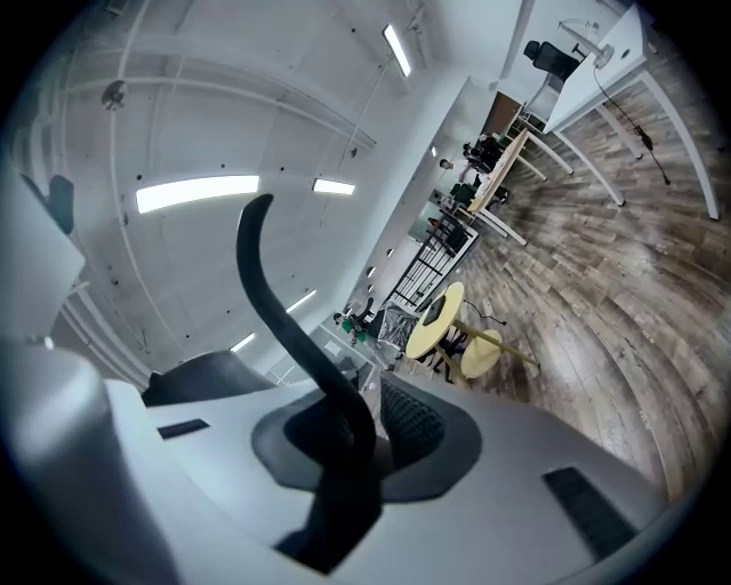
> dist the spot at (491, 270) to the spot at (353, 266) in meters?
From the spot at (491, 270) to the spot at (353, 266) it is 3.85m.
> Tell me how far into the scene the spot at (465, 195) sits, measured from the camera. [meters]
The spot at (465, 195) sits 3.48m from the camera.
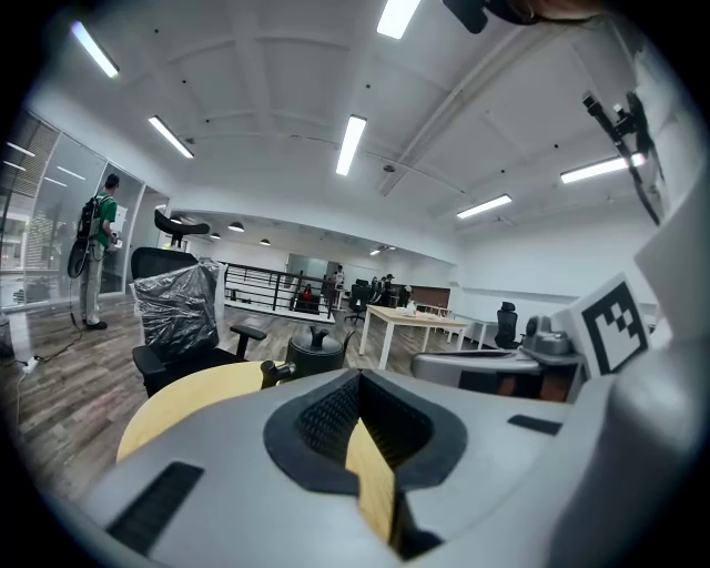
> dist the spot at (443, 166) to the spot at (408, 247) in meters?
From the spot at (443, 166) to the spot at (408, 247) it is 1.99m.
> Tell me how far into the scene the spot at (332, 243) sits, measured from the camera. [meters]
The spot at (332, 243) sits 5.01m from the camera.
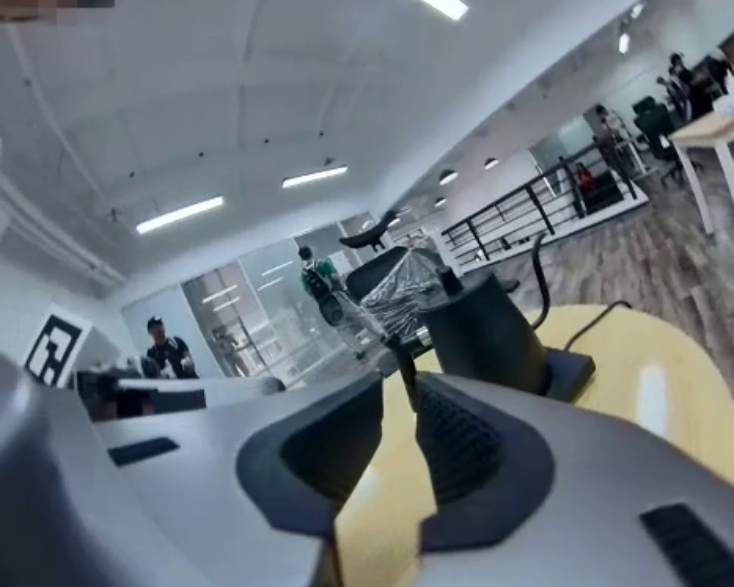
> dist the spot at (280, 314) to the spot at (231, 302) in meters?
From the spot at (280, 314) to the spot at (231, 302) it is 0.88m.
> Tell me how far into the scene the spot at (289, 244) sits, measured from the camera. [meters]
The spot at (289, 244) sits 4.36m from the camera.
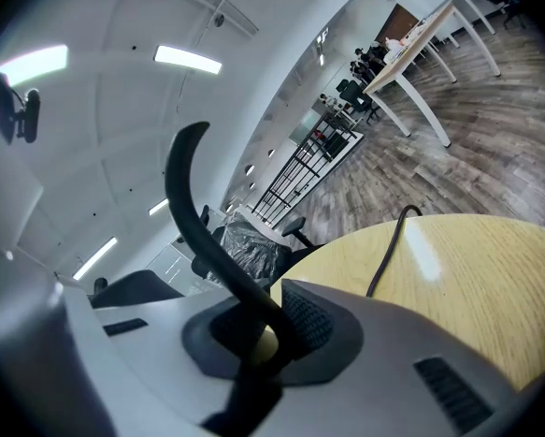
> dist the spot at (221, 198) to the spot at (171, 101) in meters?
From the spot at (221, 198) to the spot at (171, 101) it is 3.31m.
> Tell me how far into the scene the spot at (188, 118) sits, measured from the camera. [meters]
The spot at (188, 118) sits 2.59m from the camera.
